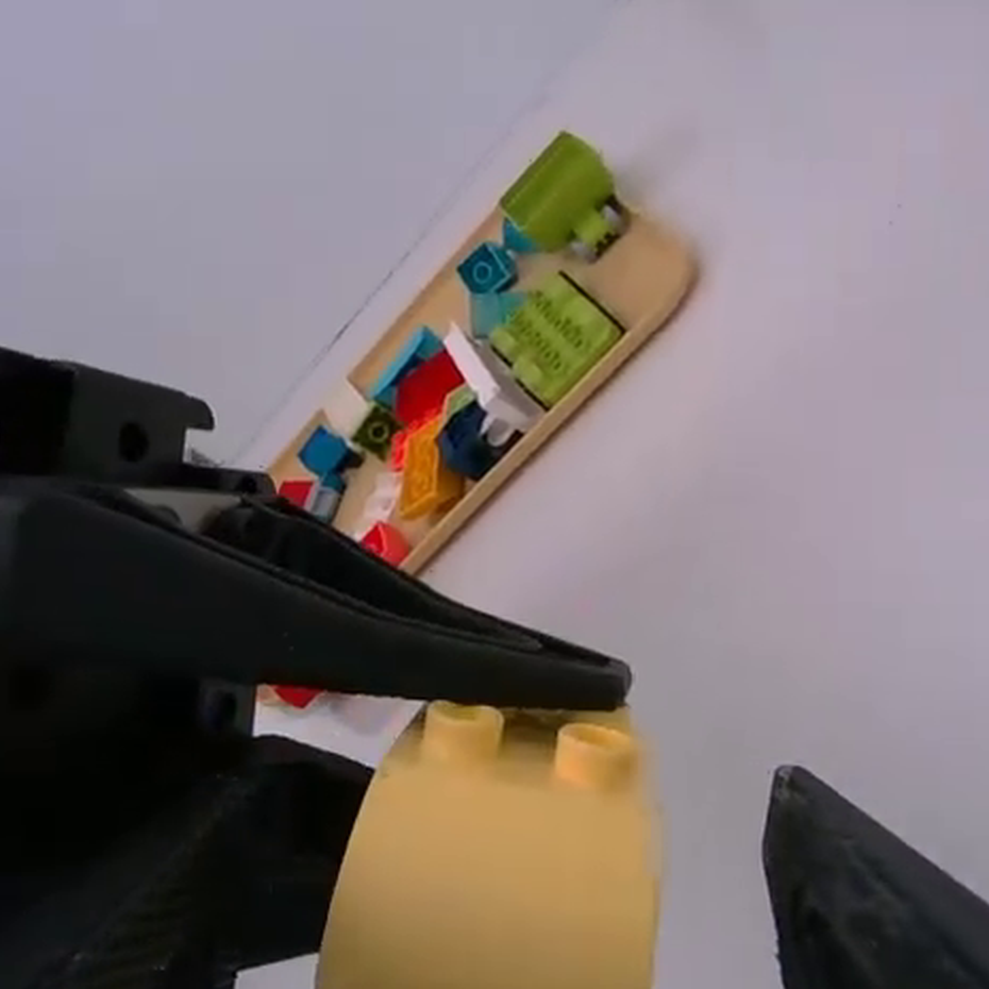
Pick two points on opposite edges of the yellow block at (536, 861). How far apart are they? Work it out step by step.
Real size ≈ 3.1 cm
Edges: (348, 854), (660, 866)
Size in the image = sqrt((660 - 348)^2 + (866 - 854)^2) = 312 px
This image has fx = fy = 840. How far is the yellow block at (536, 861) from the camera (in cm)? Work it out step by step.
Depth = focal length * real size / size in the image = 840 * 3.1 / 312 = 8.3 cm
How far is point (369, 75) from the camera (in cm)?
70.5
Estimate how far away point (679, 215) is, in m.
0.48
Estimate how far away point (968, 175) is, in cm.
34.0
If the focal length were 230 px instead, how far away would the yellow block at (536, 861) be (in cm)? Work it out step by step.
Depth = focal length * real size / size in the image = 230 * 3.1 / 312 = 2.3 cm
